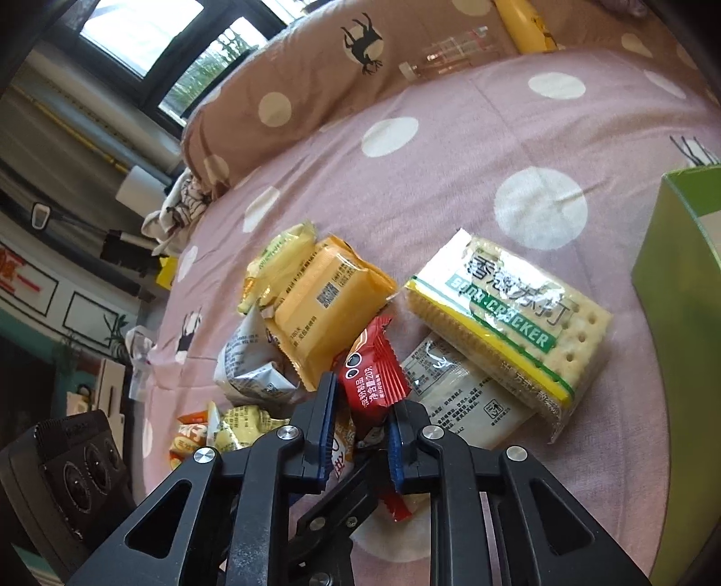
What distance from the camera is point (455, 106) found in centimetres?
22.6

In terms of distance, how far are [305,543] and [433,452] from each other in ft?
0.181

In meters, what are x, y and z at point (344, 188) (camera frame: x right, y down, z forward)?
(-0.014, -0.120, 0.261)

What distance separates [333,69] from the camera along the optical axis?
1.101 feet

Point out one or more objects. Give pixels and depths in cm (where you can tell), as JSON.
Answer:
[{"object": "green box", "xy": [680, 287]}, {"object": "soda cracker pack", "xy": [509, 325], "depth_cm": 11.0}, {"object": "flat white sachet", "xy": [460, 400], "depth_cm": 12.0}, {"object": "pink polka-dot bed cover", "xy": [427, 180], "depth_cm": 20.4}]

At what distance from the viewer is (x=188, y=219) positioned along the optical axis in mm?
549

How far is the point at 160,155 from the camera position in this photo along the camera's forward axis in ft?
2.896

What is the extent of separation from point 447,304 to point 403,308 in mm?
44

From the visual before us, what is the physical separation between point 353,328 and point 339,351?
0.018 metres

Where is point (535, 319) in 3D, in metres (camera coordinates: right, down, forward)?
(0.079, 0.005, 0.106)

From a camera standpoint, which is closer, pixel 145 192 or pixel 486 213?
pixel 486 213

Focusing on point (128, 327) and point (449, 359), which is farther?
point (128, 327)

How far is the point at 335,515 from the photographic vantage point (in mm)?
82

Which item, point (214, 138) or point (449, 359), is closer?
point (449, 359)

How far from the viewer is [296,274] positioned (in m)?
0.197

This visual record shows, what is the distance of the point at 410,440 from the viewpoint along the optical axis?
0.078m

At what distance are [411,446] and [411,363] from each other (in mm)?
73

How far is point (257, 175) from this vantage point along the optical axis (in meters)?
0.426
